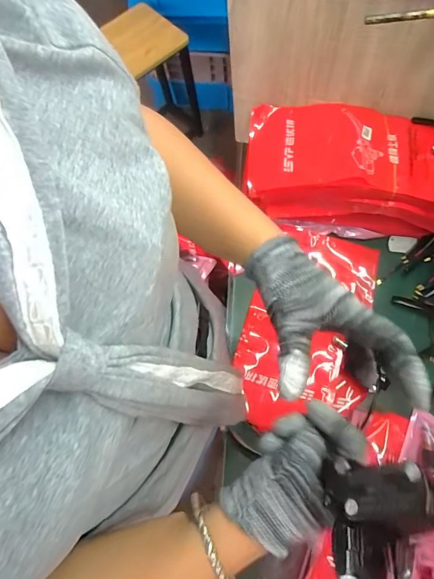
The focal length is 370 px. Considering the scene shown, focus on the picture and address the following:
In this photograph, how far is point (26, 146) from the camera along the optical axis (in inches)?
6.60

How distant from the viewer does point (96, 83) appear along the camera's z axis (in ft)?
0.667

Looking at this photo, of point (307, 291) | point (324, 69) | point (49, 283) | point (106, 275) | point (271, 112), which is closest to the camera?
point (49, 283)

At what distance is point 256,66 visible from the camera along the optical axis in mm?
537

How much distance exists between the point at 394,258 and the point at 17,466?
1.981ft

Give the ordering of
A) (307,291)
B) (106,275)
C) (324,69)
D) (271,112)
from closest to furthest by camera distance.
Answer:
(106,275) → (307,291) → (324,69) → (271,112)

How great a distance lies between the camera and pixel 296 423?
12.44 inches

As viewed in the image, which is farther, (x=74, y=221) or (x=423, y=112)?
(x=423, y=112)

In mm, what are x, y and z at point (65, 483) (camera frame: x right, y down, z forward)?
(-69, 89, 199)

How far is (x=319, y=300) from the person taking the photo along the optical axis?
28.7cm

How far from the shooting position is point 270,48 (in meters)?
0.506

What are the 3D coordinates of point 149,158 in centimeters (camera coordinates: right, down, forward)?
(-4.0, -8.1, 22.5)

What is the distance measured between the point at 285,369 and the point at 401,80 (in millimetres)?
523

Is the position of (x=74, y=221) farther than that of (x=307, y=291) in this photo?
No

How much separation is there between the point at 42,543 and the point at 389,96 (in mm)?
670

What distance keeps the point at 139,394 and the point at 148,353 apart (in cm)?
2.2

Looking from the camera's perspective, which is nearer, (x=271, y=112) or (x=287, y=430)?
(x=287, y=430)

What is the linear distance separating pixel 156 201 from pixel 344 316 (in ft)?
0.543

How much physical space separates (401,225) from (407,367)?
413 millimetres

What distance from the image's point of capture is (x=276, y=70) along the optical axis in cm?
53.9

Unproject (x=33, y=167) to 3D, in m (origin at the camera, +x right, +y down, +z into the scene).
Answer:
(-0.079, -0.055, 0.169)

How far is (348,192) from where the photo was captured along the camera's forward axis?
54.6 centimetres

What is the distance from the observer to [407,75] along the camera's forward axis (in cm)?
51.4
